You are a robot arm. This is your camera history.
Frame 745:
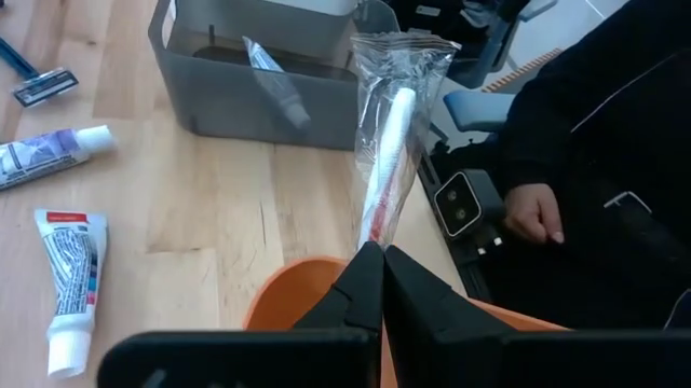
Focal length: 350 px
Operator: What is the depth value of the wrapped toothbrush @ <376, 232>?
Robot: 0.108 m
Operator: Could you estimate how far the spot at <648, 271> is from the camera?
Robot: 0.380 m
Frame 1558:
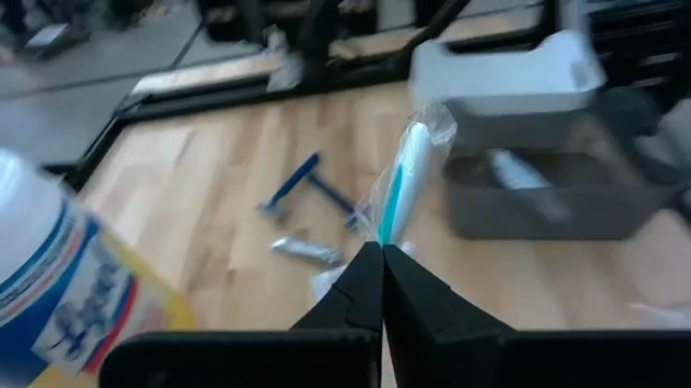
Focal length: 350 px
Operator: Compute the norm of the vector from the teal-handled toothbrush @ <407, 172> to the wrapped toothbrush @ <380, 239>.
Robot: 0.025 m
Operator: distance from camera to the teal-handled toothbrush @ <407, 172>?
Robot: 0.119 m
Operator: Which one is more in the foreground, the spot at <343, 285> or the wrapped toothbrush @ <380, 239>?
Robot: the spot at <343, 285>
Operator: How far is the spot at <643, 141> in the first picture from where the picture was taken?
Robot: 0.395 m
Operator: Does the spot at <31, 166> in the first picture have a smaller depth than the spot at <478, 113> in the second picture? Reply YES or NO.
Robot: YES
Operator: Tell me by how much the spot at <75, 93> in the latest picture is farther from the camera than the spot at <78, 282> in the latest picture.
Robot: 2.547 m
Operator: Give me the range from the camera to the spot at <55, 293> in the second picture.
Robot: 0.191 m
